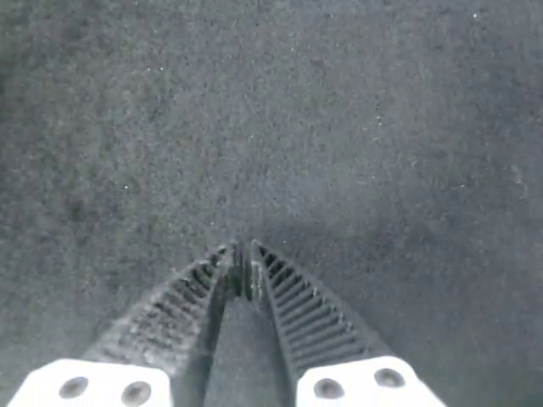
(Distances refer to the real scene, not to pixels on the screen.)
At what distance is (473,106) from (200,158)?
10.5 cm

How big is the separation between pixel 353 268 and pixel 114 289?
3.40 inches

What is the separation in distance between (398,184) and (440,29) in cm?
6.3

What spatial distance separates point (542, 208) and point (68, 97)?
182 mm

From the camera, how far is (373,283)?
0.141 meters

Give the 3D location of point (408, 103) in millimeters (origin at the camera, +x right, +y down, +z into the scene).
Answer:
(54, -36, 147)

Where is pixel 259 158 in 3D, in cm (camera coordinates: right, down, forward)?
(-0.3, -1.5, 14.4)

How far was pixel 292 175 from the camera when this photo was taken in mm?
144

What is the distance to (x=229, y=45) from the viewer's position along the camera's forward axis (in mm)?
147

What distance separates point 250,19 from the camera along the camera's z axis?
148 mm

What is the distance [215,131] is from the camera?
145 mm

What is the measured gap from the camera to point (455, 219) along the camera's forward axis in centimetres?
14.4

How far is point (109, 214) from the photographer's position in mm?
141

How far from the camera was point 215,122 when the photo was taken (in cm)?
14.5

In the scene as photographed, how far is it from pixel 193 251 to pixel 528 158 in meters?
0.130

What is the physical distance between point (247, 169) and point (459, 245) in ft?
0.273

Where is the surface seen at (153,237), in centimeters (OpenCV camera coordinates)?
(-4.1, 1.4, 14.1)

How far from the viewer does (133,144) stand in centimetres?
14.3
